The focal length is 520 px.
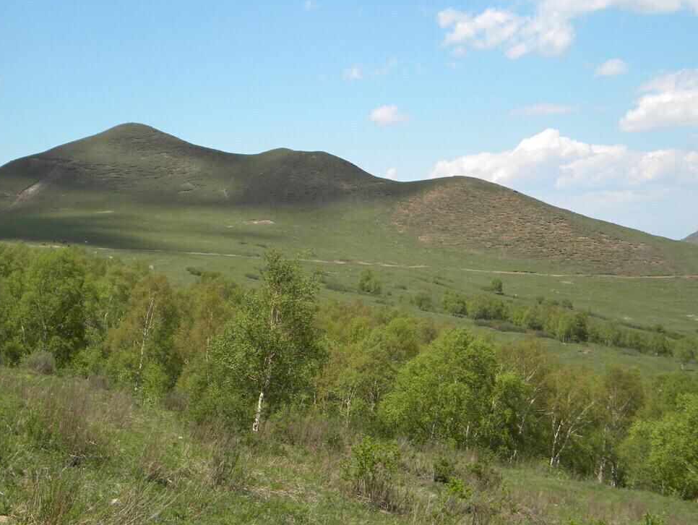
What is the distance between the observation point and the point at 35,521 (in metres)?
6.79

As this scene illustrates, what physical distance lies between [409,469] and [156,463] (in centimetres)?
884

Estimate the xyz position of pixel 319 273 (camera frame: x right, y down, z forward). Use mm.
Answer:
(-1402, 517, 23945)

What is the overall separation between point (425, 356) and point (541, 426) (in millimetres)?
17908

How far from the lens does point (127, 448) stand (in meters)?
12.2

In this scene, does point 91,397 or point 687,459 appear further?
point 687,459

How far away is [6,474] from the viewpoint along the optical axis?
361 inches

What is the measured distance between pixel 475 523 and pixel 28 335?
42376 mm

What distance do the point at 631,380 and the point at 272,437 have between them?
168 feet

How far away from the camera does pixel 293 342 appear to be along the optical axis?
22.9m

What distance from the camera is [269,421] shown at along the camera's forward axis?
63.3 feet

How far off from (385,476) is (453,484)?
1.62 metres

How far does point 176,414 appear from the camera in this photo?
20262 millimetres

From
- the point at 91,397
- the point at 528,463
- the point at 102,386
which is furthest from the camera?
the point at 528,463

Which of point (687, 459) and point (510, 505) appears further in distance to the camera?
point (687, 459)

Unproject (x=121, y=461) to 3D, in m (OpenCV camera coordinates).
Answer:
(-4.80, 4.20, 11.00)

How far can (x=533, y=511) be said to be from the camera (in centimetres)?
1634

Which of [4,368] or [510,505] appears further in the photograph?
[4,368]

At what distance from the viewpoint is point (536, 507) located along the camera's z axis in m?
17.1

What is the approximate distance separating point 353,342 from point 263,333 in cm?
3849

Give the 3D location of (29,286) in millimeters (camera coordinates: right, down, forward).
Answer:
(-27704, 2139, 44161)

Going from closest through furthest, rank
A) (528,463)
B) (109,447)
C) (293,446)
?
1. (109,447)
2. (293,446)
3. (528,463)

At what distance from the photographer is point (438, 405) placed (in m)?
38.3
